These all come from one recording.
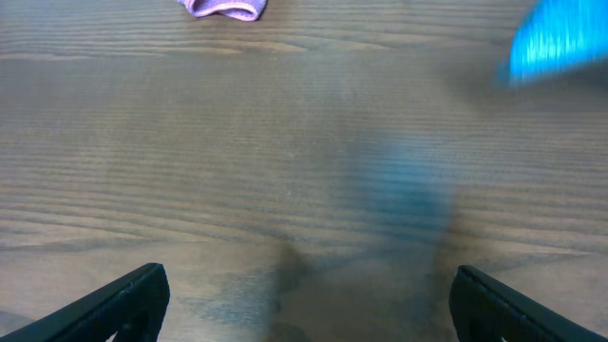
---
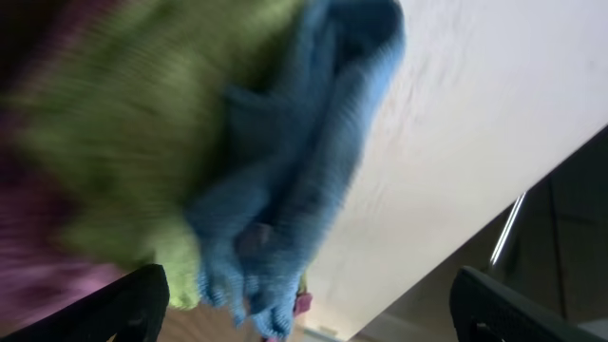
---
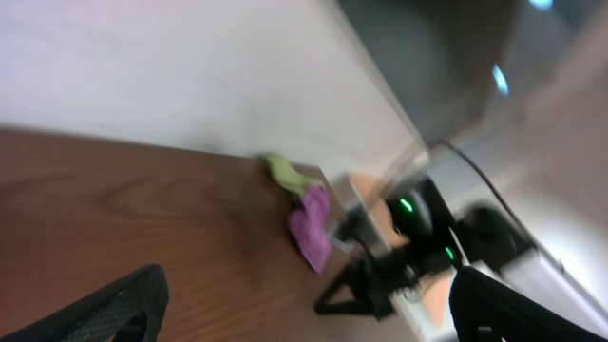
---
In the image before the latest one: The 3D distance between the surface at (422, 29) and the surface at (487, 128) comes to 16.3 centimetres.
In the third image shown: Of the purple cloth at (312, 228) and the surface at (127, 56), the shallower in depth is the surface at (127, 56).
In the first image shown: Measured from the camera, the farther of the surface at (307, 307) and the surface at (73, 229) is the surface at (73, 229).
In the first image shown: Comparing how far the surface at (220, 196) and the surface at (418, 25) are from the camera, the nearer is the surface at (220, 196).
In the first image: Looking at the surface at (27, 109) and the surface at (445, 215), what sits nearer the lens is the surface at (445, 215).
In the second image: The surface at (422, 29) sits 31.5 centimetres from the camera.
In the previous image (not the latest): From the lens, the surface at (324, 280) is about 116.9 centimetres away.
